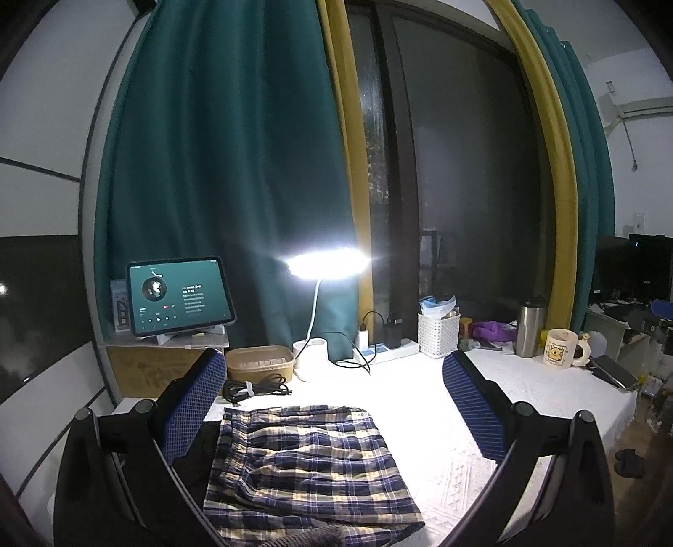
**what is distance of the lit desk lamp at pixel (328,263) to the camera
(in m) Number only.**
0.517

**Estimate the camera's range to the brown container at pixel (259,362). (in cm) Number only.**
56.6

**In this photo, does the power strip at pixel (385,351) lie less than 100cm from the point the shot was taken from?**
yes

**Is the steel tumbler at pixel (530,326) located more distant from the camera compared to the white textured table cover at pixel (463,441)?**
yes

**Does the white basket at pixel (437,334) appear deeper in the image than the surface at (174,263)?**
yes

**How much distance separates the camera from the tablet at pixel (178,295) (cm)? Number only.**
50.5

